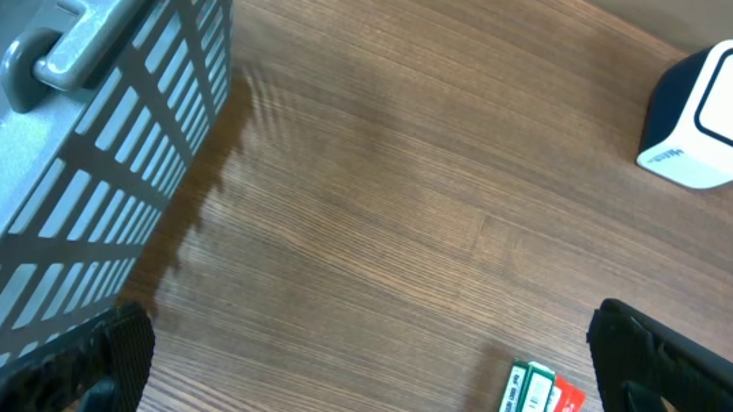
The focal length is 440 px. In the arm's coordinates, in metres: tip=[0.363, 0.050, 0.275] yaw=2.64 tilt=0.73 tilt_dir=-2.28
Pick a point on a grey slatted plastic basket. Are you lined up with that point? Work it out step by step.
Grey slatted plastic basket: at (93, 151)
Going straight down, the gripper lands at: (307, 293)
Error right in the image ≈ -0.090 m
Error up in the image ≈ 0.054 m
Image right, in the arm's axes = (cos(yaw), sin(yaw)) = (cos(2.64), sin(2.64)) = (-0.877, 0.481)
Image up, in the arm's axes = (-sin(yaw), cos(yaw)) = (-0.481, -0.877)
Move = error right * image right + error up * image up = -0.090 * (-0.877, 0.481) + 0.054 * (-0.481, -0.877) = (0.053, -0.091) m
Target = tip + move = (0.363, 0.050) + (0.053, -0.091) = (0.416, -0.041) m
Distance to move = sqrt(0.053^2 + (-0.091)^2) = 0.105 m
Lined up (within 0.02 m)? 0.105 >= 0.02, so no
